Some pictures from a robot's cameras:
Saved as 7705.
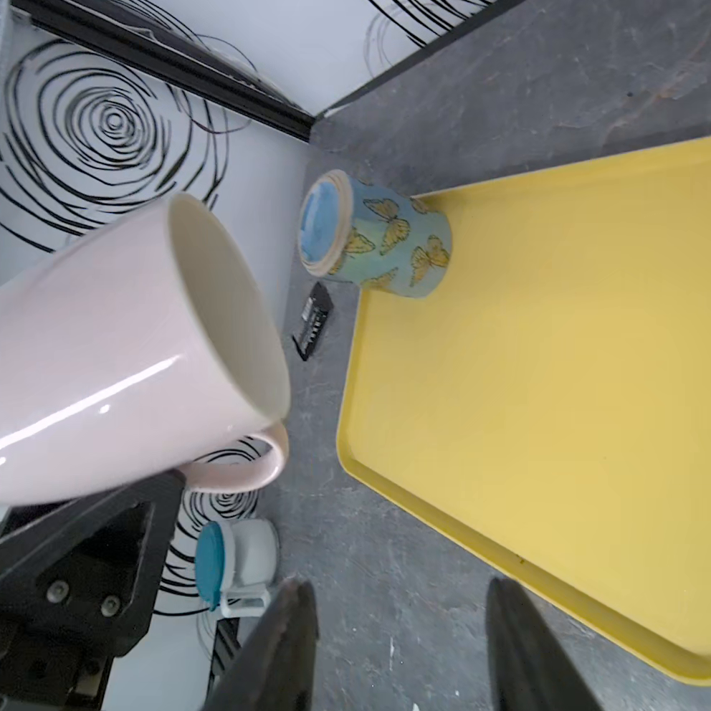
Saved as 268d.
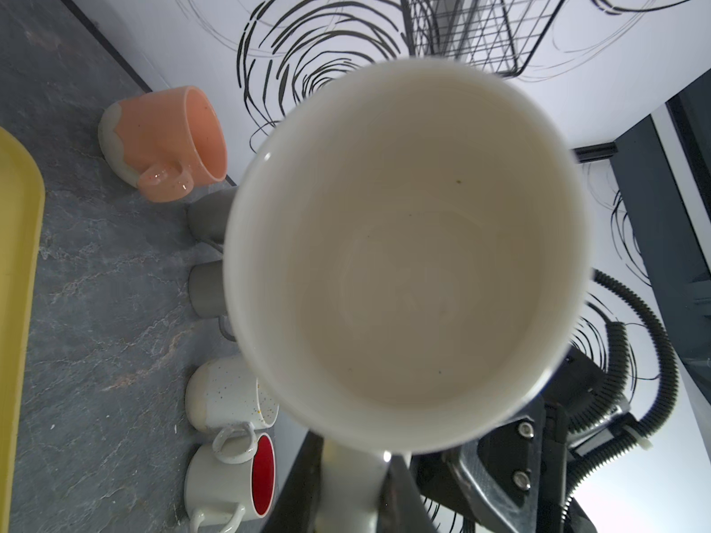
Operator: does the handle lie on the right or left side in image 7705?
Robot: left
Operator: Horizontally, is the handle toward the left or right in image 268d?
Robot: left
